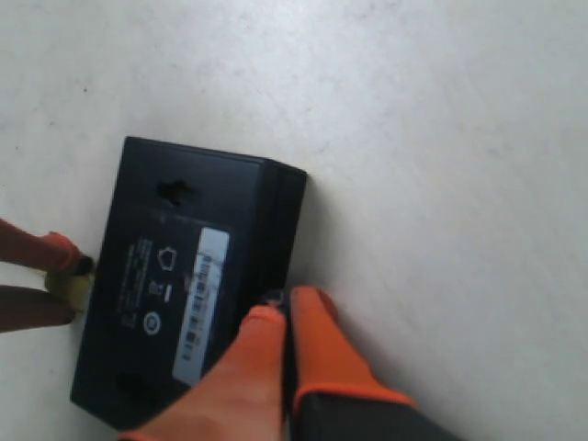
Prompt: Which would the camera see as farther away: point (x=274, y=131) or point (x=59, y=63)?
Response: point (x=59, y=63)

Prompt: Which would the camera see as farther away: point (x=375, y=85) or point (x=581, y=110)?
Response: point (x=375, y=85)

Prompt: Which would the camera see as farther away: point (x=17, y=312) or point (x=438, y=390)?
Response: point (x=17, y=312)

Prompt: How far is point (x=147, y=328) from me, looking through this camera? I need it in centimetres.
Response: 11.9

